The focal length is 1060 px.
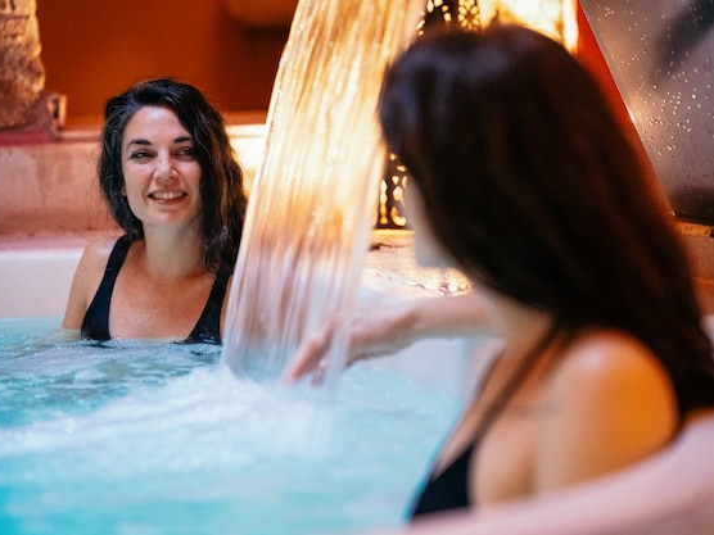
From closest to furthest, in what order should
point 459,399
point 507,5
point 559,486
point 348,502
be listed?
point 559,486
point 348,502
point 459,399
point 507,5

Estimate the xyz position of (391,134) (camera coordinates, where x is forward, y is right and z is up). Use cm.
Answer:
(85, 3, 11)

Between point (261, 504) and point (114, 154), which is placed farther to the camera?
point (114, 154)

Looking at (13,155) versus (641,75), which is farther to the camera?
(13,155)

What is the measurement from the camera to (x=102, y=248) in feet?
8.31

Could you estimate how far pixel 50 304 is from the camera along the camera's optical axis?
2.94 metres

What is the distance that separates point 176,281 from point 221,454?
3.37 ft

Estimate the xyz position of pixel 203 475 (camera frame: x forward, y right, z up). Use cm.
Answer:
(139, -20, -27)

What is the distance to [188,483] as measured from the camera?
136 centimetres

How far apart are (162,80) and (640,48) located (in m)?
1.06

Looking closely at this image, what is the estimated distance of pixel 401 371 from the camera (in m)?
1.92

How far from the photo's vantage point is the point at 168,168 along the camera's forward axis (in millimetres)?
2271

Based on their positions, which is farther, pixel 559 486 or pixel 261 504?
pixel 261 504

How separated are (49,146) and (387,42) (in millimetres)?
2185

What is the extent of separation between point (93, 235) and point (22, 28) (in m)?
0.79

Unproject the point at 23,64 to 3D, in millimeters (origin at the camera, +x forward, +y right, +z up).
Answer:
(3726, -1179, 718)

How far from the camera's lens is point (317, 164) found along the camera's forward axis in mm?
1927

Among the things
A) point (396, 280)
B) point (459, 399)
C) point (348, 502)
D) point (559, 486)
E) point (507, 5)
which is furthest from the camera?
point (507, 5)

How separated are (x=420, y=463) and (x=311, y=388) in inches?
7.3

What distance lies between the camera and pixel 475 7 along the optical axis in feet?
10.5

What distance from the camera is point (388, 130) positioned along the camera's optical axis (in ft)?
2.79

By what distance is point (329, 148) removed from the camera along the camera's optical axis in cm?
191

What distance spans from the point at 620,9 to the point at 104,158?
1238mm
